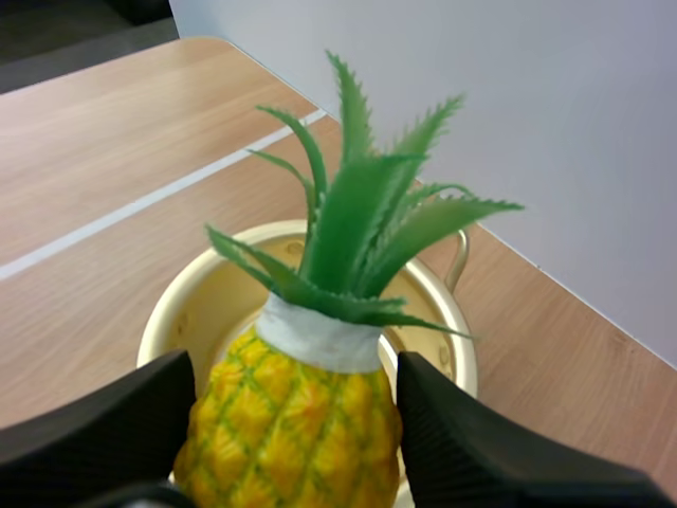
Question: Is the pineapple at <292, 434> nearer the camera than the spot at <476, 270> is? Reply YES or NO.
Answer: YES.

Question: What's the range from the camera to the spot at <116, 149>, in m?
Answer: 0.375 m.

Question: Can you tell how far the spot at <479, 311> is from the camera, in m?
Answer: 0.305 m.

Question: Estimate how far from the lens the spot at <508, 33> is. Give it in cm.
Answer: 24.9 cm.

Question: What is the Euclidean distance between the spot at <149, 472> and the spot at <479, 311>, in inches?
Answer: 10.1 in.

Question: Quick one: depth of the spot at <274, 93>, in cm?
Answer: 44.6 cm.

